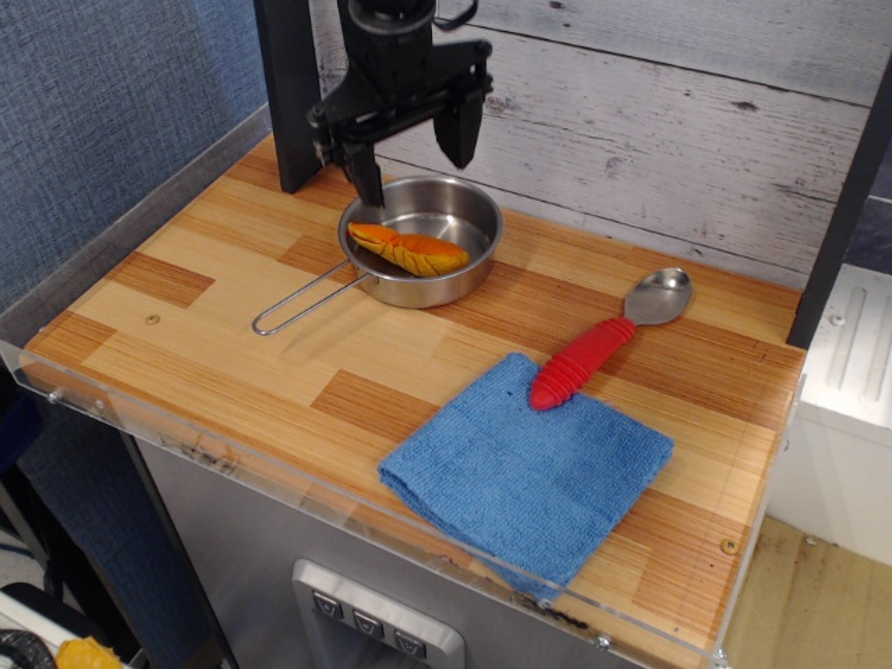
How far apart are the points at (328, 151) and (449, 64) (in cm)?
7.6
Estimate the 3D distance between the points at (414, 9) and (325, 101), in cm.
7.0
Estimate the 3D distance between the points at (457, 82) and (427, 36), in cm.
4.6
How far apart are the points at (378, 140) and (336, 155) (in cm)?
2.4
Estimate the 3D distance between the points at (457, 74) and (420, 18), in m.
0.052
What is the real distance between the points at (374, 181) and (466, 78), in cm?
7.2
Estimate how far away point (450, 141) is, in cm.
47.5
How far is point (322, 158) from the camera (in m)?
0.428
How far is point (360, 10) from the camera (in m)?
0.381
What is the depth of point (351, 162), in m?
0.428
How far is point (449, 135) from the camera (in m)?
0.473
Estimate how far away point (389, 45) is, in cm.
38.8
